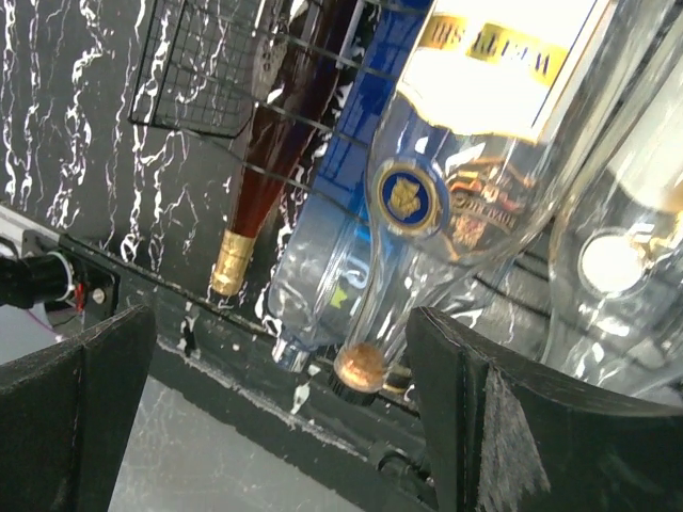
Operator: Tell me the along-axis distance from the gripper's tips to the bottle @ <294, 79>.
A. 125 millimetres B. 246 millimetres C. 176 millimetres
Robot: B.
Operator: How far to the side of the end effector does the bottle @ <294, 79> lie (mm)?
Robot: Right: 2 millimetres
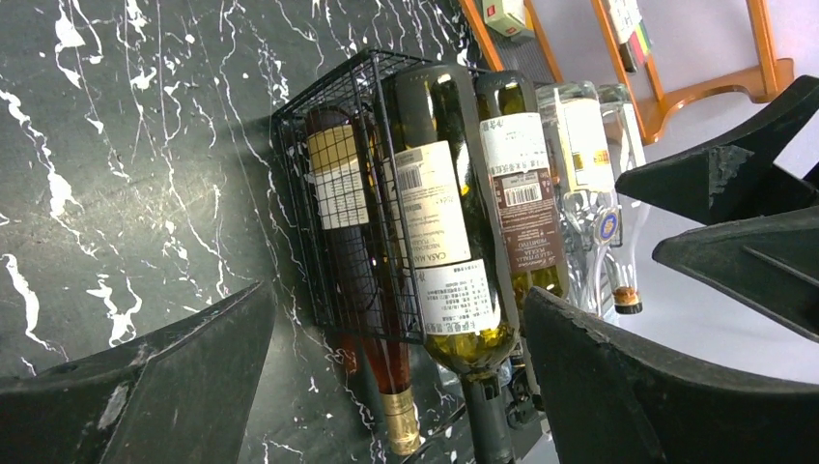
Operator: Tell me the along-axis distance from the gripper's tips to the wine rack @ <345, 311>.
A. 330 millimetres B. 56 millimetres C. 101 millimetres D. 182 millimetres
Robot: C.
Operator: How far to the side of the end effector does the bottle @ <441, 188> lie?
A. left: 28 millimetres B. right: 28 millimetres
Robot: B.
